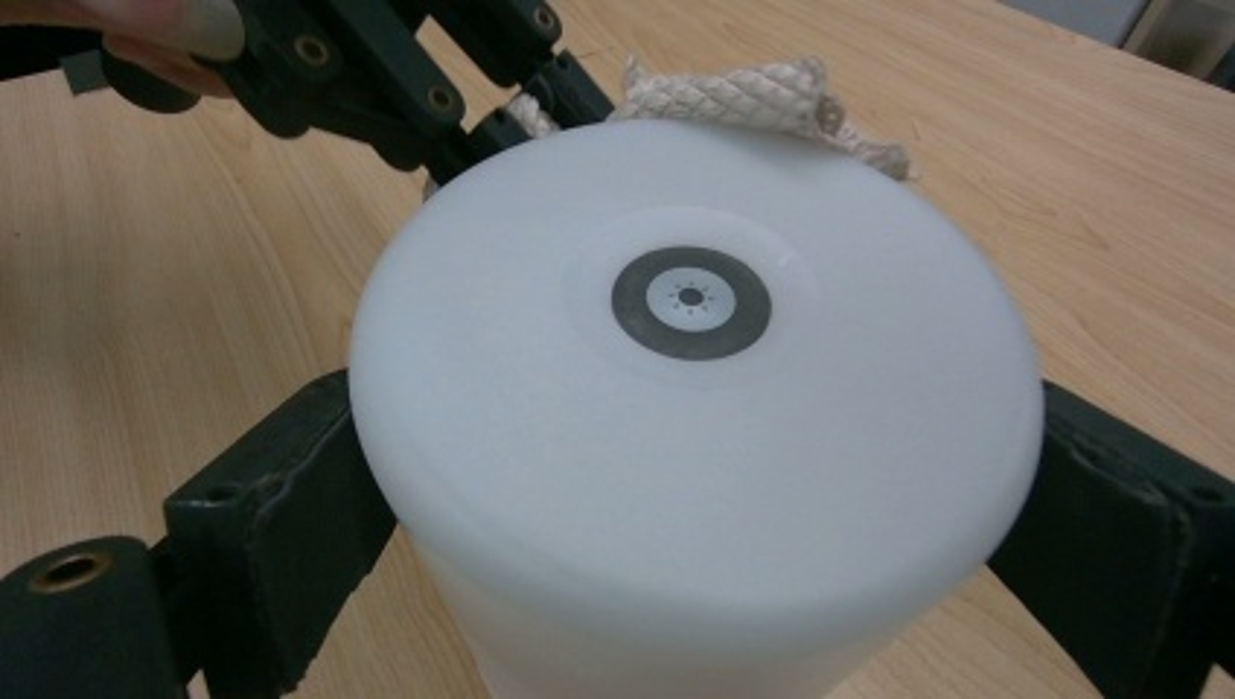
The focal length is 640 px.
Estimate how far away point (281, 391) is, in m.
0.215
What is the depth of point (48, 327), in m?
0.233
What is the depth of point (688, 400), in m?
0.063
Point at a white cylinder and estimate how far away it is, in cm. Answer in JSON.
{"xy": [697, 388], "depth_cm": 6.3}
